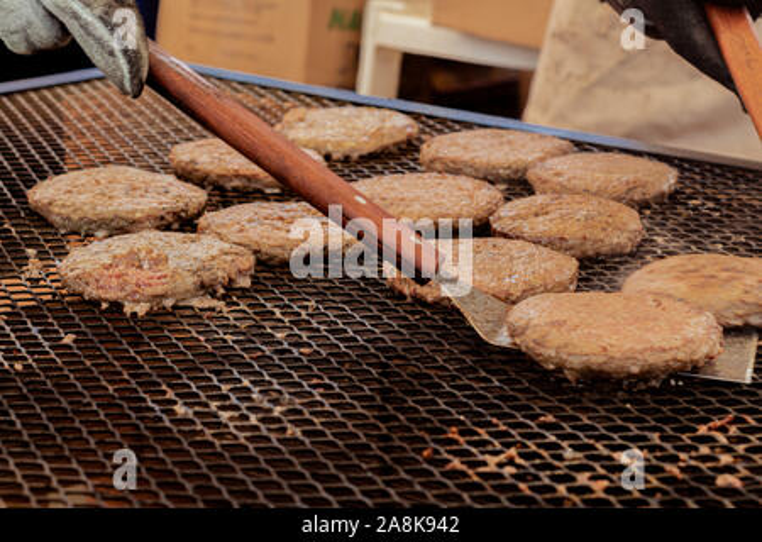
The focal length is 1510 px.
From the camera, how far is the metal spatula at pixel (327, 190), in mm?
737mm from the camera.
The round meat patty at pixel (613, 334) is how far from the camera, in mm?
Somewhere near 727mm.
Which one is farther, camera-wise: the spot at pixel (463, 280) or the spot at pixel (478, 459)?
The spot at pixel (463, 280) is deeper.
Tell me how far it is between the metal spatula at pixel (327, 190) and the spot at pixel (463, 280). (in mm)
Close to 98mm.
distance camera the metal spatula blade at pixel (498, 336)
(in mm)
That's 756mm.
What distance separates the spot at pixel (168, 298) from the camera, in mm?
Maybe 784mm.
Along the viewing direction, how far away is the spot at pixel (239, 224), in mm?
The spot at pixel (239, 224) sits about 865mm away.
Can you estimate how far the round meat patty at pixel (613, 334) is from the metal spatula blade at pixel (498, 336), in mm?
It's about 61mm.
